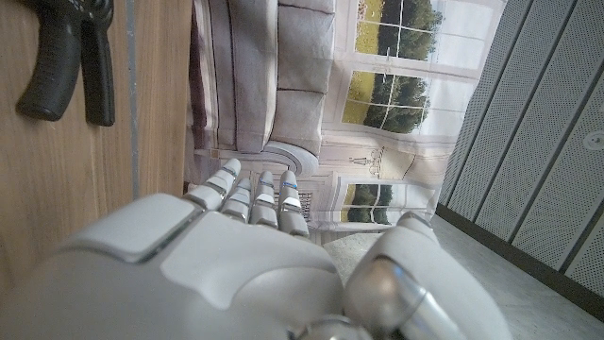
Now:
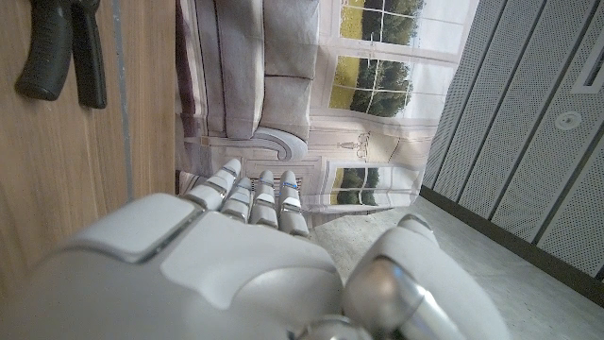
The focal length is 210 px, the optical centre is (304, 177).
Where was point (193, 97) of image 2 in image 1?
[205, 110]
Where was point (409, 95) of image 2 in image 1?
[426, 111]
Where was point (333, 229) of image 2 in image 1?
[343, 246]
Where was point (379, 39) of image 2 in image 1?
[396, 54]
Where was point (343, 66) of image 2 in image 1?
[357, 81]
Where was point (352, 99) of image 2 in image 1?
[366, 114]
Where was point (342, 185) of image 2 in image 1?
[353, 202]
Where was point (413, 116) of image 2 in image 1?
[430, 133]
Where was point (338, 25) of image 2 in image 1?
[353, 39]
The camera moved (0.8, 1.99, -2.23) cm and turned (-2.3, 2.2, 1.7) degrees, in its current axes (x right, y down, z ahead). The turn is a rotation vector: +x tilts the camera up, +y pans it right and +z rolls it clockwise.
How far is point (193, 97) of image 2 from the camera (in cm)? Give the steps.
In image 1: (205, 110)
Lens distortion: small, but non-square pixels can throw off triangulation
Estimated depth ≈ 60.3 cm
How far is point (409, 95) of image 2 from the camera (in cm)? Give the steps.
In image 1: (426, 111)
Lens distortion: small, but non-square pixels can throw off triangulation
Estimated depth ≈ 69.7 cm
